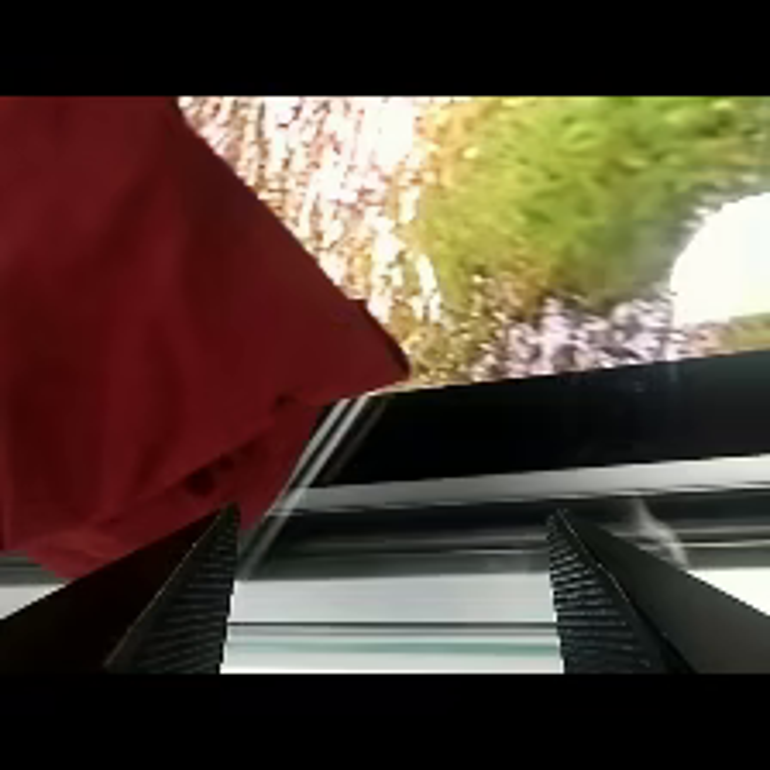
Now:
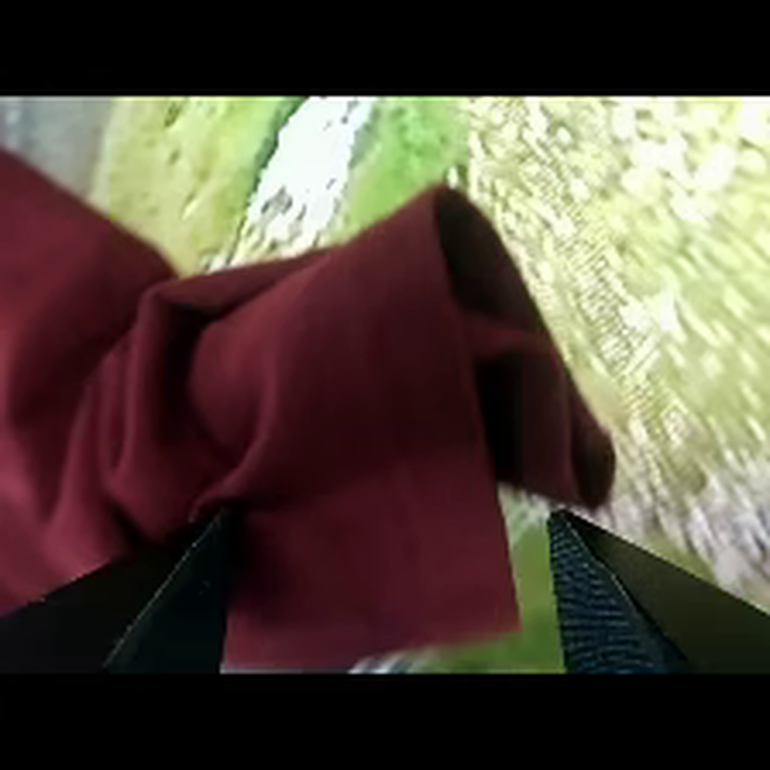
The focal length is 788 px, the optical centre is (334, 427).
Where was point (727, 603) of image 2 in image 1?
on the gripper
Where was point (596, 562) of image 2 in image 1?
on the gripper
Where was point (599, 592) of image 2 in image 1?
on the gripper
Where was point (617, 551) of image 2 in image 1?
on the gripper
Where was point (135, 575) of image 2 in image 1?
on the gripper
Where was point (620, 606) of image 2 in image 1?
on the gripper
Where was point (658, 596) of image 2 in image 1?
on the gripper
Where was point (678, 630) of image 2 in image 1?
on the gripper
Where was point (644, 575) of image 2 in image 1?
on the gripper
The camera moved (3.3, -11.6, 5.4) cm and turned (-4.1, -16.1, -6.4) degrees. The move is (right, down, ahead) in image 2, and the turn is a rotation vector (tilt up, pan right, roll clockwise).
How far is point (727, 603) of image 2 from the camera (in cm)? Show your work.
Match in image 1: it moves with the camera, so can't triangulate
Depth ≈ 12.4 cm
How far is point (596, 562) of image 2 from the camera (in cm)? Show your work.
Match in image 1: it moves with the camera, so can't triangulate
Depth ≈ 15.1 cm
